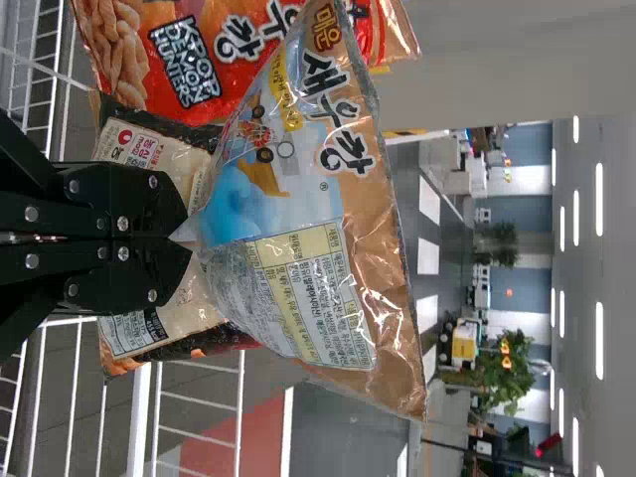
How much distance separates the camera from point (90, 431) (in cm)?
46.0

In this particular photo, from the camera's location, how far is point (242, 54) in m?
0.252

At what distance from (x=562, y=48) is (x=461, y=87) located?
1.264ft

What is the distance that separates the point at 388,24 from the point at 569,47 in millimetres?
1301

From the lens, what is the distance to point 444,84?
60.41 inches

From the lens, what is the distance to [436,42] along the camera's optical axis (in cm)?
131.3

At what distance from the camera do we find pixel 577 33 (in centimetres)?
115.3

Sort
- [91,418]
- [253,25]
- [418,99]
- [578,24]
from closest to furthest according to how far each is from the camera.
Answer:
1. [253,25]
2. [91,418]
3. [578,24]
4. [418,99]

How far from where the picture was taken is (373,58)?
10.12 inches

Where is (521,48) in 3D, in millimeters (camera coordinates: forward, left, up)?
(1253, -642, 610)

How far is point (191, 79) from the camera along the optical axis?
10.18 inches

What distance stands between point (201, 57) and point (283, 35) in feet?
0.186

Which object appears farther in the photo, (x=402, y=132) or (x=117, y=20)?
(x=402, y=132)

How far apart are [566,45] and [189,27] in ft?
4.482

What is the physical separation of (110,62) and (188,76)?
5.5 centimetres

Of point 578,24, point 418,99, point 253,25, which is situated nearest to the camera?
point 253,25

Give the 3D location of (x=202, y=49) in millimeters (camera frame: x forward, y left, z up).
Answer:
(254, 78, 123)

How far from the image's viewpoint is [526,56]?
1291mm

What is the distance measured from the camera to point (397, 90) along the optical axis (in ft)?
5.336

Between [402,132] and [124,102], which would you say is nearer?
[124,102]

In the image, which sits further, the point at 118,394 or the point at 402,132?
the point at 402,132

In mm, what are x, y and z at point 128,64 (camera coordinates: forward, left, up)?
(256, 128, 114)

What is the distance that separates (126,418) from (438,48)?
135.5 cm
